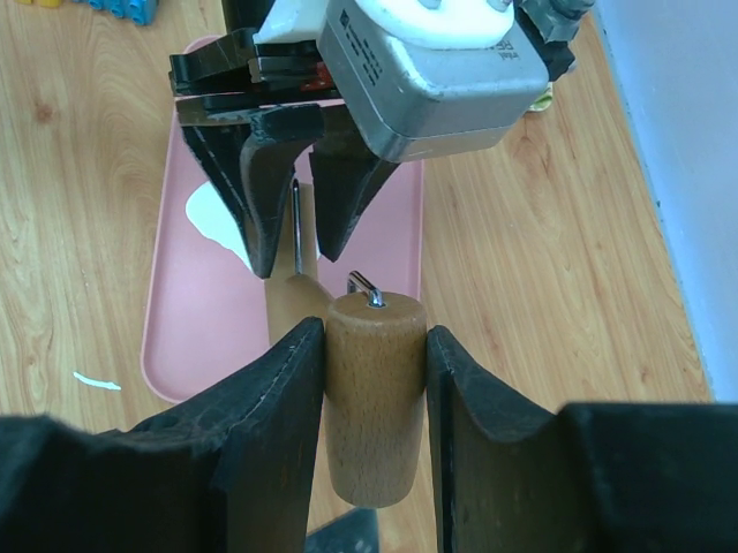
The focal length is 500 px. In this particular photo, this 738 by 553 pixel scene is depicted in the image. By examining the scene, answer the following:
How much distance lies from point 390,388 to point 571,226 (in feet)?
1.49

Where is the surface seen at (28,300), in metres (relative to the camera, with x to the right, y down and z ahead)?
(-0.244, 0.017, 0.366)

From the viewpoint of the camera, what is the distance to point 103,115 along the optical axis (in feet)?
1.31

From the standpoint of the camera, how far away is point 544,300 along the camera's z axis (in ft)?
1.64

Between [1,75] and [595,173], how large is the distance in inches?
22.03

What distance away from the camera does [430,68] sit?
0.10 m

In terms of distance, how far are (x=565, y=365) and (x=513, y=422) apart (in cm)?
46.1

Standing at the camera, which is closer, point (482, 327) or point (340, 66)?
point (340, 66)

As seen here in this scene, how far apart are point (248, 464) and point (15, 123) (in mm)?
422

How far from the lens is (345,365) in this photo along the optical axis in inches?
5.21

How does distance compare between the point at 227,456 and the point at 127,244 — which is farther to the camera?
the point at 127,244

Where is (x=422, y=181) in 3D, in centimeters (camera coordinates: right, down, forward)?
(5.1, -9.0, 46.6)

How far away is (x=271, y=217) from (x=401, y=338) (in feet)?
0.33

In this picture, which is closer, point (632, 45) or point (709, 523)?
point (709, 523)

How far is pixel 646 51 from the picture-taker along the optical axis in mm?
554

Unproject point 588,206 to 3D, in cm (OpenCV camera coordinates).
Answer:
(24.5, -7.8, 53.6)

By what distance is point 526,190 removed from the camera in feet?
1.68

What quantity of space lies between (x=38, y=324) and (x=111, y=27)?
245 mm

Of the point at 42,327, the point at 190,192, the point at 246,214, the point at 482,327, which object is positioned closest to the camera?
the point at 246,214

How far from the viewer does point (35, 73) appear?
0.39 meters

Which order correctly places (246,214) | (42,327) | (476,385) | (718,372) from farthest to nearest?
(718,372) → (42,327) → (246,214) → (476,385)

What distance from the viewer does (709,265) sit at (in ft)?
1.76

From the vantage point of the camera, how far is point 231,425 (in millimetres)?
77
